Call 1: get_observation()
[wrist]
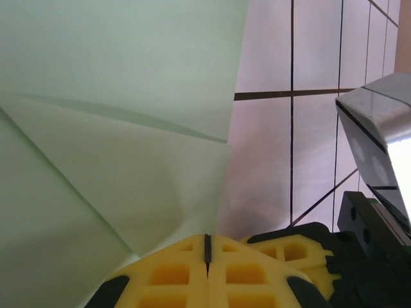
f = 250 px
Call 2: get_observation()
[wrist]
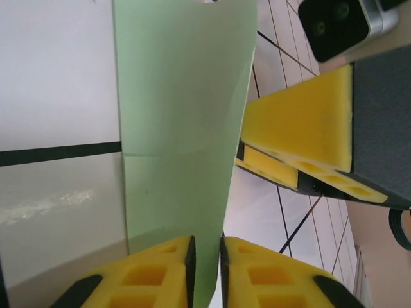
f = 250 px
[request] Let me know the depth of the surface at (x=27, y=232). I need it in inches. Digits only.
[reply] 2.7
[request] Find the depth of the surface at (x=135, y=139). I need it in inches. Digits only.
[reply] 4.0
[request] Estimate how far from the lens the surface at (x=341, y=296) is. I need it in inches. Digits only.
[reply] 2.2
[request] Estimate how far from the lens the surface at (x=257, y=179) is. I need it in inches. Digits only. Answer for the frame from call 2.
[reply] 7.6
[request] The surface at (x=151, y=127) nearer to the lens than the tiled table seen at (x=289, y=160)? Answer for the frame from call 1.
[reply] Yes.
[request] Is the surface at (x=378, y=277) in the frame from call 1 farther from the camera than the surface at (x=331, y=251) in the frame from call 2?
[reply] No.
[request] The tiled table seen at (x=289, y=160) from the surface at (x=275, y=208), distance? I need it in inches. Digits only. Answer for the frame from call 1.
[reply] 1.5
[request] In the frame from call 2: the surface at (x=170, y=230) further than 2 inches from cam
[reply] Yes.
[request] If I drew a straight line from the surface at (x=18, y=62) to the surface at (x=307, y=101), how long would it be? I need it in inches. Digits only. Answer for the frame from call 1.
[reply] 7.3
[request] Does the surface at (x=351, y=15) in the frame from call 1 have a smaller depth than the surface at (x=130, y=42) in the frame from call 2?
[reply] No.
